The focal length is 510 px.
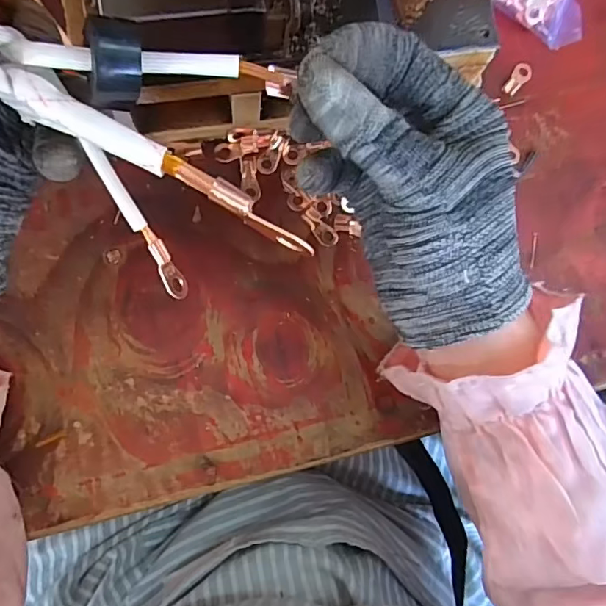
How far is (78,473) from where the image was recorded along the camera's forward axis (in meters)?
0.27

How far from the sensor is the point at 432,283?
195 millimetres

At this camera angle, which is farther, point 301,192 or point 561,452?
point 301,192

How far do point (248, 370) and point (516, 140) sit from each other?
22.3cm

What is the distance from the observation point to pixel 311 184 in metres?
0.21

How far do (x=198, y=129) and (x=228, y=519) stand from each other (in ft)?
0.89

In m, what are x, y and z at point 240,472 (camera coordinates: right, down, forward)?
(-0.035, 0.095, 0.283)

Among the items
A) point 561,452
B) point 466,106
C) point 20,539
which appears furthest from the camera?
point 20,539

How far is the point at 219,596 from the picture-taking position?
318 mm

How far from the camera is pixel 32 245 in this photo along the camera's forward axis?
28.7 centimetres

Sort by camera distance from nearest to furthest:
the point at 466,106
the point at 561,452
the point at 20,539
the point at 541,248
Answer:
the point at 466,106 < the point at 561,452 < the point at 20,539 < the point at 541,248

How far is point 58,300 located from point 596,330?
322mm

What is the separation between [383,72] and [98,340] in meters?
0.20

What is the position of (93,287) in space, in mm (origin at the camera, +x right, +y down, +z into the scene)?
(-117, -8, 288)

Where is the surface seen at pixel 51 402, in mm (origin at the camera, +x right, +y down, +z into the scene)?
(-136, 54, 276)

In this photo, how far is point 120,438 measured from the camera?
27.8 cm

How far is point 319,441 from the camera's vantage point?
291 mm

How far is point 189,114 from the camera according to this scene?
0.29 meters

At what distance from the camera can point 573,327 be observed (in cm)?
22.1

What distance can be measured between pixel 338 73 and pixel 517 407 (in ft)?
0.48

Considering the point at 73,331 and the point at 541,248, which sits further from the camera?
the point at 541,248

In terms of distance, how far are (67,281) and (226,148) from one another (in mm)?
120

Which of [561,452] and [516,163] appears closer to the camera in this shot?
[561,452]
